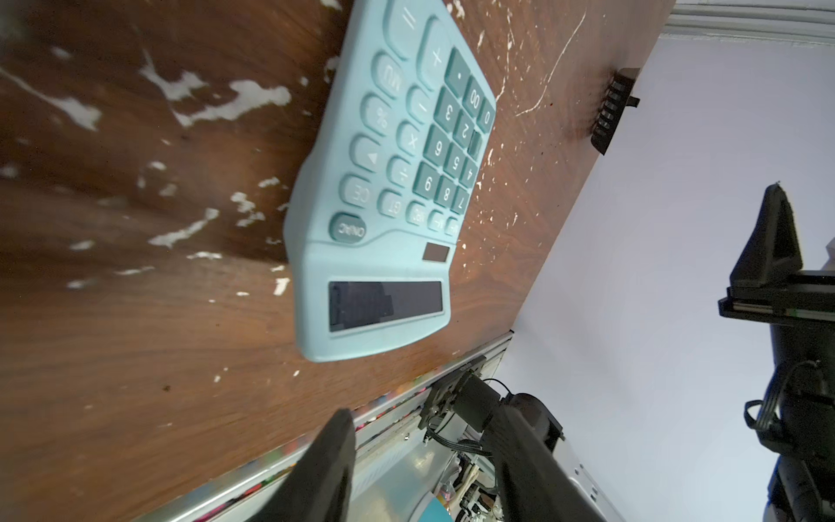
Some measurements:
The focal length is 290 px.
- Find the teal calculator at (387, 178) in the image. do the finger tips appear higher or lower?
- Lower.
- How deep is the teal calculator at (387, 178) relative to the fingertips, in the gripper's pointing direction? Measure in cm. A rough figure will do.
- ~6 cm.
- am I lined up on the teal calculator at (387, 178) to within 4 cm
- No.
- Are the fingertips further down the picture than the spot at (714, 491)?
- No.
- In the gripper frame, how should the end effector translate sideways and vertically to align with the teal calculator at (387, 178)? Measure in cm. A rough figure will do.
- Left 1 cm; up 6 cm.
